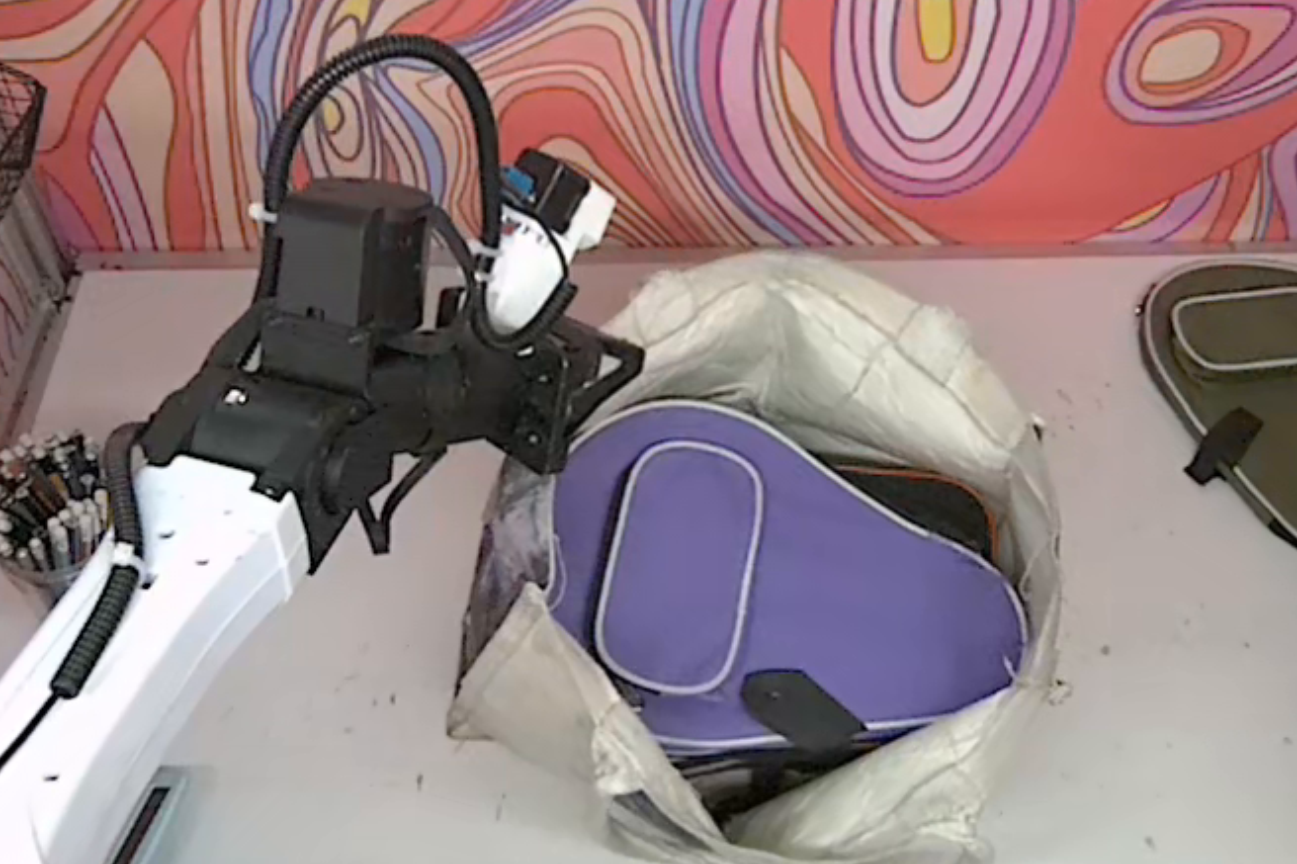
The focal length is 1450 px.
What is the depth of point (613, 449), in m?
0.831
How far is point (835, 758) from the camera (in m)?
0.778
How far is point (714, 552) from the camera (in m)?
0.811
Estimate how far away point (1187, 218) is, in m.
1.246
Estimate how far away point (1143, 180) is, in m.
1.216
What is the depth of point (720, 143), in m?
1.180
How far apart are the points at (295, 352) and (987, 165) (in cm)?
73.8
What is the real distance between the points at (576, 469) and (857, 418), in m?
0.165
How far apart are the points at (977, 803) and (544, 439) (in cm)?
27.0
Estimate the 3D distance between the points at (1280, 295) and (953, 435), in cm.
50.2
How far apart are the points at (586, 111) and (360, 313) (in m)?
0.584
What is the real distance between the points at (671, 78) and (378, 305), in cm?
57.1
